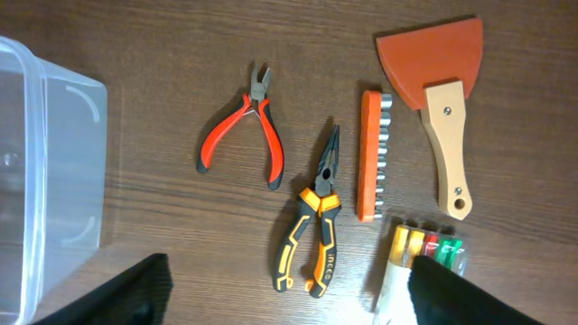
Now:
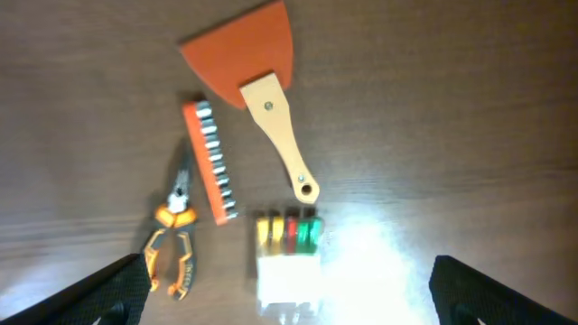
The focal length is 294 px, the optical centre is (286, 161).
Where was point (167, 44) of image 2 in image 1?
[363, 35]
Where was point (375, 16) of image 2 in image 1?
[557, 51]
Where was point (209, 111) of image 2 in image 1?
[390, 104]
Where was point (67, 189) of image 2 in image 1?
[222, 151]
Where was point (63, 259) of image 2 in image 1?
[190, 224]
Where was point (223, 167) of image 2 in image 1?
[384, 163]
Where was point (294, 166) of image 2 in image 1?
[454, 177]
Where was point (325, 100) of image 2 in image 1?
[491, 120]
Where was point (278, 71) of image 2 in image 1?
[463, 81]
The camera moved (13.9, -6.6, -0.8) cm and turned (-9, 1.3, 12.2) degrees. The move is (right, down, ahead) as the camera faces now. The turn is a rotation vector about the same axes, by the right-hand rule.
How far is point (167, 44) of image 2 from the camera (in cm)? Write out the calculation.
Match in image 1: (363, 35)
Lens distortion: small
Corrected for the turn = (363, 35) rotated by (9, -1.3, -12.2) degrees = (327, -37)
Parallax in x = 327 - 167 = 160 px
Pixels from centre = 327 - 286 = 41 px
Depth = (focal length × move right - pixels from centre × move ahead) / parallax = (294 × 13.9 - 41 × (-0.8)) / 160 = (4086.6 - (-32.8)) / 160 = 4119.4 / 160 = 25.7 cm
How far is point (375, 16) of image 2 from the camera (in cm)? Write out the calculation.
Match in image 1: (557, 51)
Lens distortion: small
Corrected for the turn = (557, 51) rotated by (9, -1.3, -12.2) degrees = (533, -62)
Parallax in x = 533 - 375 = 158 px
Pixels from centre = 533 - 286 = 247 px
Depth = (focal length × move right - pixels from centre × move ahead) / parallax = (294 × 13.9 - 247 × (-0.8)) / 158 = (4086.6 - (-197.6)) / 158 = 4284.2 / 158 = 27.1 cm
